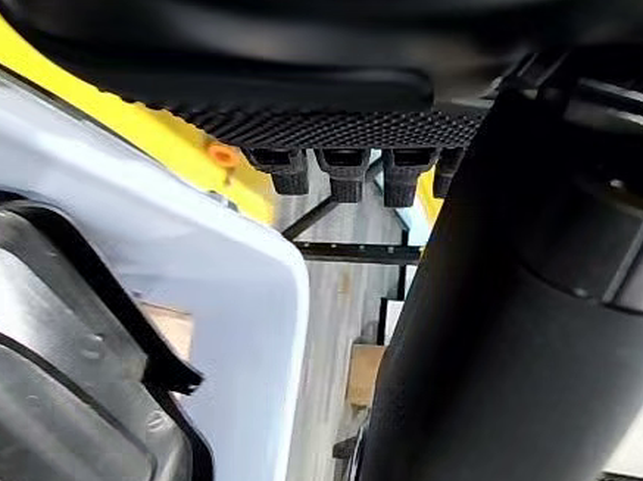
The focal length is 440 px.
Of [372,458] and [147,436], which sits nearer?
[372,458]

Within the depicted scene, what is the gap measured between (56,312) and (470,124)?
258 mm

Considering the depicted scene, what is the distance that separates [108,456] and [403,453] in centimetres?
27.4

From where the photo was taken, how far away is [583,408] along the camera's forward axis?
6.5 centimetres

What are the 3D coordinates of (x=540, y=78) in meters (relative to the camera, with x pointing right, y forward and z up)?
(0.028, 0.054, 0.021)

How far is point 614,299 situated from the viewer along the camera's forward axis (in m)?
0.056

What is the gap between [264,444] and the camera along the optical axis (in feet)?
1.321

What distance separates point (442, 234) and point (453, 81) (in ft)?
0.090

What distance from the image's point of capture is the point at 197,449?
1.200 ft

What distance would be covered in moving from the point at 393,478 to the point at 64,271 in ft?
0.785

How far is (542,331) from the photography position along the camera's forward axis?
0.062 m

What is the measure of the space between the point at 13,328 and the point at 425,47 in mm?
265

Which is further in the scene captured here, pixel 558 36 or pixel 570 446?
pixel 570 446

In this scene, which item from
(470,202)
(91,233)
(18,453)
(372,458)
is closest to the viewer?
(470,202)

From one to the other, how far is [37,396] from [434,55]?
0.282 meters

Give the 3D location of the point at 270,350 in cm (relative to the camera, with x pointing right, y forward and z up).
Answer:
(-4.5, 41.5, -10.0)

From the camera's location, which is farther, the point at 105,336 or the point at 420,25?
the point at 105,336

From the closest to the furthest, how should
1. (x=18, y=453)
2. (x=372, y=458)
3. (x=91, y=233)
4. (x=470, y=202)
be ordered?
(x=470, y=202)
(x=372, y=458)
(x=18, y=453)
(x=91, y=233)

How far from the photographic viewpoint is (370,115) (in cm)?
7.5

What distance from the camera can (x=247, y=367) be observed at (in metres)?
0.414

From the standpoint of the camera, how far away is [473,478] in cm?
7.6

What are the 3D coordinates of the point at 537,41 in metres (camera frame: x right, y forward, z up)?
(0.025, 0.048, 0.023)

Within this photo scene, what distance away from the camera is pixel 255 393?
410 mm
